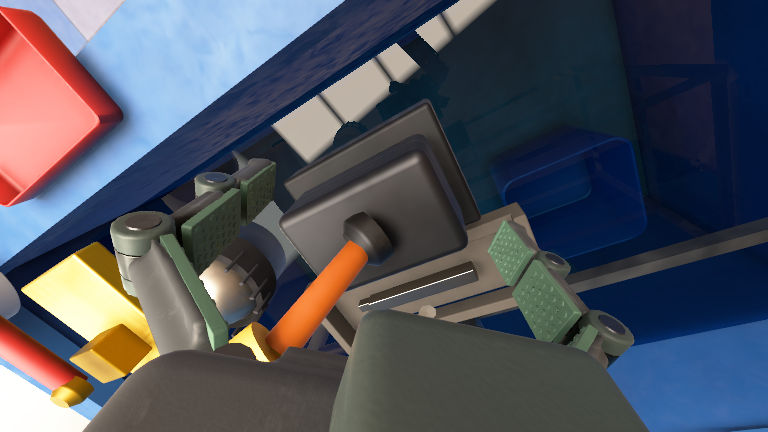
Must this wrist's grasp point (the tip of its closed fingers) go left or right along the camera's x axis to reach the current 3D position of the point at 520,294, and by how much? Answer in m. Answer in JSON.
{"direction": "right", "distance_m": 0.066}

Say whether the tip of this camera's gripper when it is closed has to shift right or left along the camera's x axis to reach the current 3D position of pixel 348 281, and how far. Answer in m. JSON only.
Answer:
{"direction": "left", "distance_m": 0.024}

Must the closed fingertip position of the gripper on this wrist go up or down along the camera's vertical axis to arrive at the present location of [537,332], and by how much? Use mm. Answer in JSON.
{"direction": "down", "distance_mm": 56}

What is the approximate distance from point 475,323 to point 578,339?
0.942 ft

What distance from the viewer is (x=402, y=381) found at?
26mm

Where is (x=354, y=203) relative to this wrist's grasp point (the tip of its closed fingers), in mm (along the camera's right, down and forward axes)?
(-23, -4, 13)

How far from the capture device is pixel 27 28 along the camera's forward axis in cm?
24.8

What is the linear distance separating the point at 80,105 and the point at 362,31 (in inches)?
13.57

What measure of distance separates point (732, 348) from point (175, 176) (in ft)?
4.38

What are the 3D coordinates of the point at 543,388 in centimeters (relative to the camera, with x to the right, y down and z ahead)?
(1.6, 1.8, 2.9)

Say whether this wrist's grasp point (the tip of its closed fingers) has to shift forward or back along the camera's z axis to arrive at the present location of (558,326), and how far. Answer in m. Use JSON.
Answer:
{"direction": "back", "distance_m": 0.057}

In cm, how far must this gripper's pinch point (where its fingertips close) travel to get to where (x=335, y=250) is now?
5.9

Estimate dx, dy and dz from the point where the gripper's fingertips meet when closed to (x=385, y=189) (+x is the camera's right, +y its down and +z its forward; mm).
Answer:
(-2, -13, 6)

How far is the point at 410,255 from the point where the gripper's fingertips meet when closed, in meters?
0.04

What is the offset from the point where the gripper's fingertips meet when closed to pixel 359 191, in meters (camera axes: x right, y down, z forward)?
(-0.019, -0.012, 0.009)

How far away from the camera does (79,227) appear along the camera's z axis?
0.61 meters

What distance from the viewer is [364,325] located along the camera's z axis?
3.2 centimetres

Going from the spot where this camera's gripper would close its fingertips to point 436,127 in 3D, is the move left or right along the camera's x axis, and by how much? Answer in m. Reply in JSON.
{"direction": "right", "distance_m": 0.036}

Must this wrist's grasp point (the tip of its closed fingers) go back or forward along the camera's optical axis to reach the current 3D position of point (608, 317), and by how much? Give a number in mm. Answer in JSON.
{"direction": "back", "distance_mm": 63}

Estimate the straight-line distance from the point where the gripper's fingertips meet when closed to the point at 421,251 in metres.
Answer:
0.04
